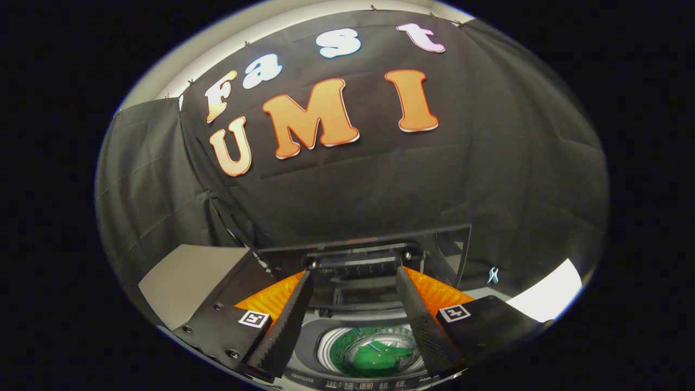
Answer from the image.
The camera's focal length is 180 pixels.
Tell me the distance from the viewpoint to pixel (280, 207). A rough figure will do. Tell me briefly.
Somewhere near 87 cm.
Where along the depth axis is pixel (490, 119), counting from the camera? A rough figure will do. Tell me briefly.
Estimated at 50 cm.
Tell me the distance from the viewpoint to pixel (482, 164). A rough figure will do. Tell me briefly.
Maybe 60 cm.
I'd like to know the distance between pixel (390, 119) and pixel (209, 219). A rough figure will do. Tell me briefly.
Approximately 120 cm.
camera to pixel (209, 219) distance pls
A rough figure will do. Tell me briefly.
Depth: 87 cm.
